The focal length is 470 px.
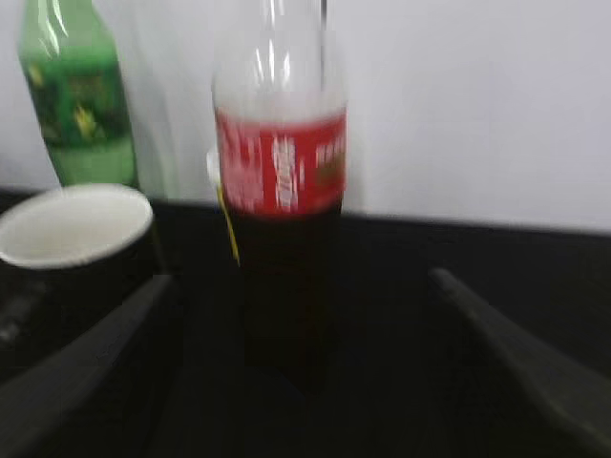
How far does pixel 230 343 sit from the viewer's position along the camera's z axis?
14.00 inches

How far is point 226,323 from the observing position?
373mm

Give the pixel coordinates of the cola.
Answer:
(283, 219)

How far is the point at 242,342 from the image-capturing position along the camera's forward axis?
1.168ft

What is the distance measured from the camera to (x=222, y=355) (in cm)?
34.6

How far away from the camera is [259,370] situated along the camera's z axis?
331mm

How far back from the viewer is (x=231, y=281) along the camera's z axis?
16.51 inches

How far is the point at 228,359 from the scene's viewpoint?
1.121 feet

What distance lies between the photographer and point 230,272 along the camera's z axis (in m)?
0.430
